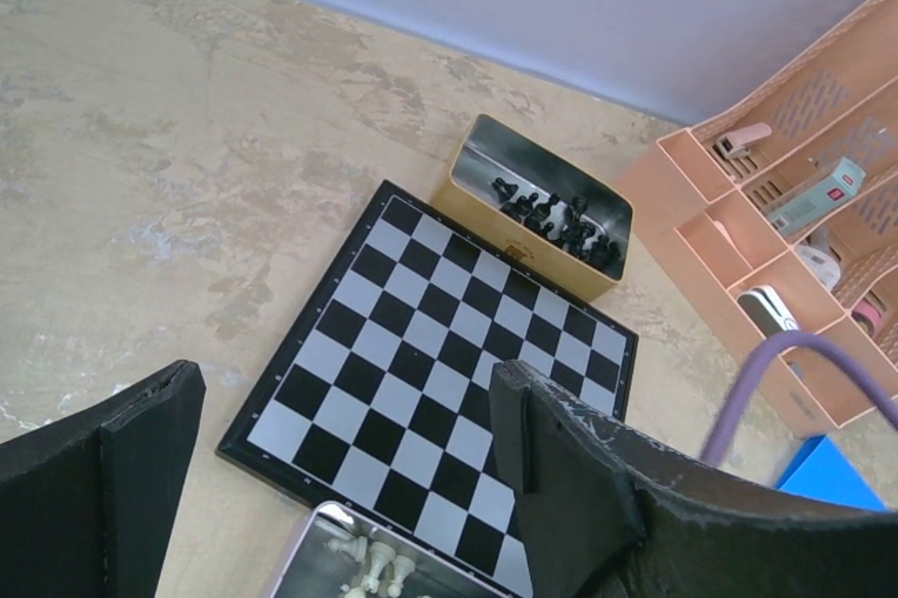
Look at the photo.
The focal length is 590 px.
**Question:** Is the white pawn at <382, 553> still farther away than 1.8 cm along the line the tool tip is pointing? Format: JSON
**Answer:** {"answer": true}

**Question:** remaining end effector advance to the chessboard at <361, 422>? Answer in centimetres. Format: JSON
**Answer:** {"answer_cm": 12.4}

